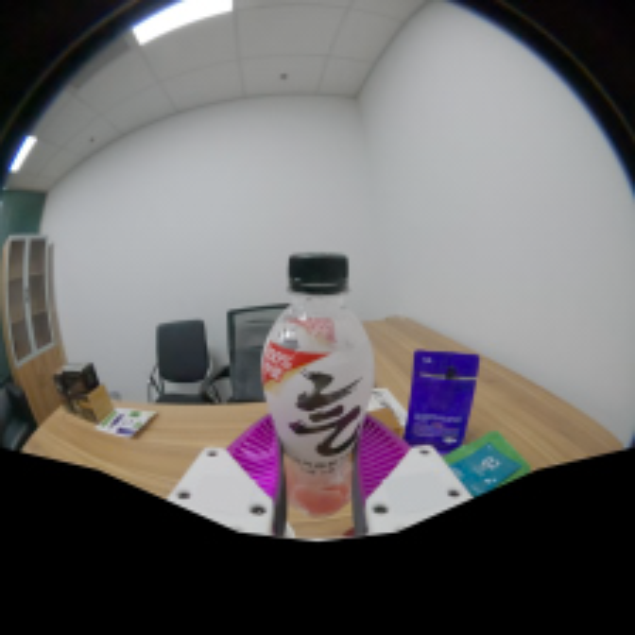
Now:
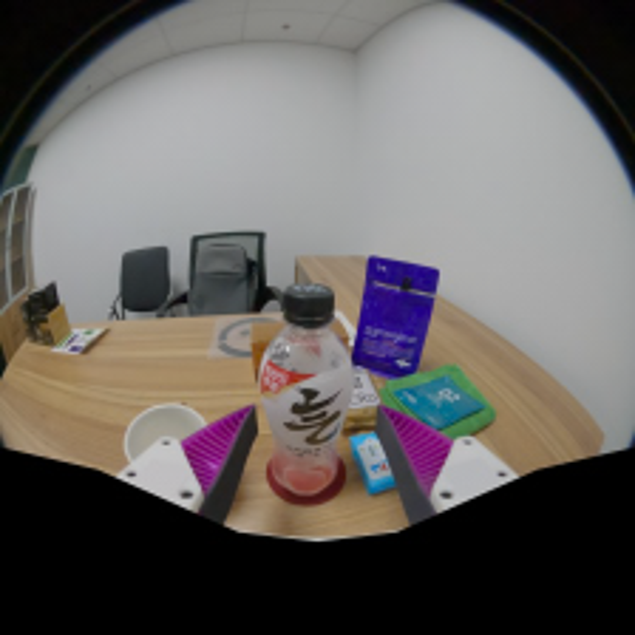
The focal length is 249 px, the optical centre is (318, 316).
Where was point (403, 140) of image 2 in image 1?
[422, 194]
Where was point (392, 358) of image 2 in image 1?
[440, 437]
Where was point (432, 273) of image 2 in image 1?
[472, 359]
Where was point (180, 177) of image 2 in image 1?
[208, 249]
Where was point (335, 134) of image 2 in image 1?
[354, 194]
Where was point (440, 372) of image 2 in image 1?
[483, 441]
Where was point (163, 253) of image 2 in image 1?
[199, 327]
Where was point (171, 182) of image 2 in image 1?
[200, 255]
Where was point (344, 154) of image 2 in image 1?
[366, 214]
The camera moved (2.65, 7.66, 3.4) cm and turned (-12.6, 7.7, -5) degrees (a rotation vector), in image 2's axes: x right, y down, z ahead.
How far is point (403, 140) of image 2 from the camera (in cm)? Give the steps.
Same point in image 1: (422, 194)
Lens distortion: too large to triangulate
Depth by eye ≈ 94.8 cm
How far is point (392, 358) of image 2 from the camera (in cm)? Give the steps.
Same point in image 1: (440, 437)
Lens distortion: too large to triangulate
Depth by eye ≈ 40.5 cm
